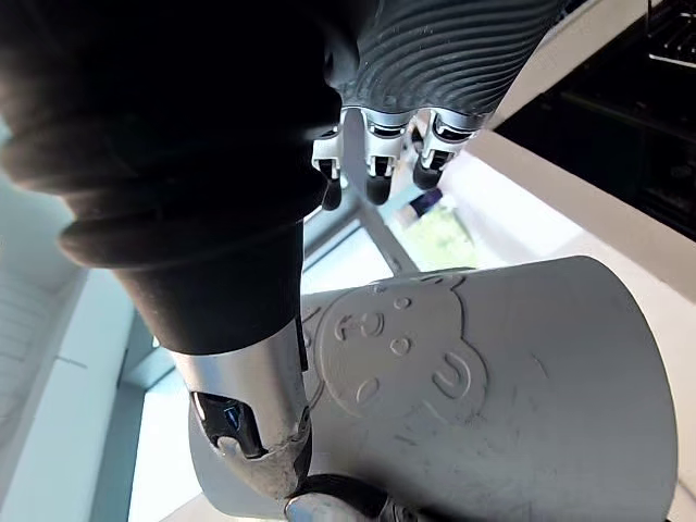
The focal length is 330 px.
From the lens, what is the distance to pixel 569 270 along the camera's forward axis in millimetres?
93

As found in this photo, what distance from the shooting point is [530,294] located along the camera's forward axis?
3.68 inches

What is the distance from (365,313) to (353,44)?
7.3 cm

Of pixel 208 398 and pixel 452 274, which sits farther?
pixel 452 274

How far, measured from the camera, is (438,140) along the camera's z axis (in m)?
0.144

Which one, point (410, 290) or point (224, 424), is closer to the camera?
point (224, 424)

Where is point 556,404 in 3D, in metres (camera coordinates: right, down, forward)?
(0.055, 0.033, 0.083)

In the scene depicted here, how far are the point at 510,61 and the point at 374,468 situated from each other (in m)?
0.114

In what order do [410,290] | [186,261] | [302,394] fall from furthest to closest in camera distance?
1. [410,290]
2. [302,394]
3. [186,261]

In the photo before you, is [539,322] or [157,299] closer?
[157,299]

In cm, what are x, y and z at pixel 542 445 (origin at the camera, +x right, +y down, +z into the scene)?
(5.1, 4.3, 8.2)

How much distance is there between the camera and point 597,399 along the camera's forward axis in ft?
0.264

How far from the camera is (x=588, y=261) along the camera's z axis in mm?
93

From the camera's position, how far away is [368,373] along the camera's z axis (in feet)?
0.323

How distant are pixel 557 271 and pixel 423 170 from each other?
0.337 ft

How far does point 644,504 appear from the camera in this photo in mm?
75

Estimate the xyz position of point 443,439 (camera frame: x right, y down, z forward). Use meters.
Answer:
(0.028, 0.045, 0.089)

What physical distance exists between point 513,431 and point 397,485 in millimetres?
34

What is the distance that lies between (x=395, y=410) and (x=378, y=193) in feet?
0.460

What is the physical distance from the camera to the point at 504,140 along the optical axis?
399 millimetres

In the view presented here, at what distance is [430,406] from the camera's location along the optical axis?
91 millimetres

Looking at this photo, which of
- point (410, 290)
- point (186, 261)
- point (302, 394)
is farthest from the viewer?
point (410, 290)

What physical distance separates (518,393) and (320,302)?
66 millimetres
